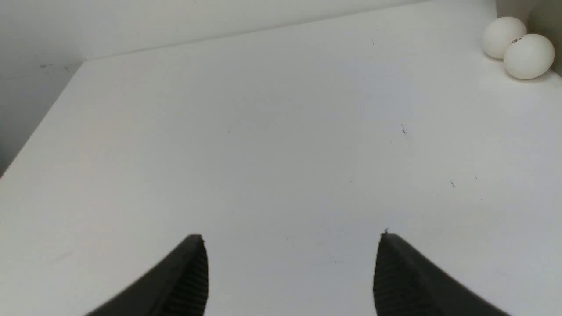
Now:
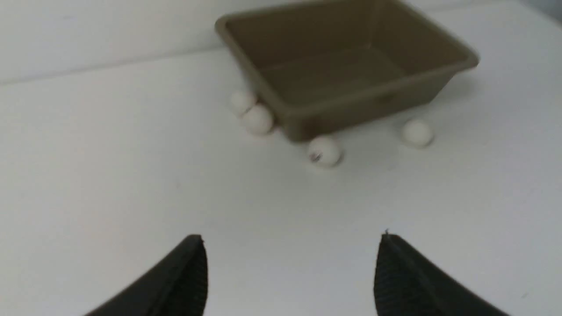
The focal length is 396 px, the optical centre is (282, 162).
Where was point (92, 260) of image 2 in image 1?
[271, 215]
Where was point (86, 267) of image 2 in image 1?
[263, 220]
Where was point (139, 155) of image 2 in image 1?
[335, 114]
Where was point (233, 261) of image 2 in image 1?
[463, 251]
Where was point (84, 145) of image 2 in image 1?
[276, 102]
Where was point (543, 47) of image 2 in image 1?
out of view
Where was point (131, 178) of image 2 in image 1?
[324, 137]
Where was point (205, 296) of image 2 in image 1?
on the gripper
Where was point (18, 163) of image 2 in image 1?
[210, 113]
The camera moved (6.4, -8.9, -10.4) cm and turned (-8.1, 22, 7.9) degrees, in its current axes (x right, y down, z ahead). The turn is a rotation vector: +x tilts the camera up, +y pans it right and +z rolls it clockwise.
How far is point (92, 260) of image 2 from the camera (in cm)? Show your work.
Same point in image 1: (271, 215)
Lens distortion: small
Corrected for the turn = (271, 215) rotated by (8.1, -22, -7.9) degrees = (115, 173)
Disparity in y = 173 - 260 = -87 px
Pixels from centre = 173 - 162 = 11 px
Depth = (focal length * move down - pixels from centre * move ahead) / disparity = (396 * (-8.9) - 11 * (-10.4)) / (-87) = (-3524.4 - (-114.4)) / (-87) = -3410 / (-87) = 39.2 cm
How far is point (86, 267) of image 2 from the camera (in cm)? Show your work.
Same point in image 1: (263, 220)
Lens distortion: small
Corrected for the turn = (263, 220) rotated by (8.1, -22, -7.9) degrees = (106, 179)
Disparity in y = 179 - 267 = -88 px
Pixels from centre = 179 - 162 = 17 px
Depth = (focal length * move down - pixels from centre * move ahead) / disparity = (396 * (-8.9) - 17 * (-10.4)) / (-88) = (-3524.4 - (-176.8)) / (-88) = -3347.6 / (-88) = 38.0 cm
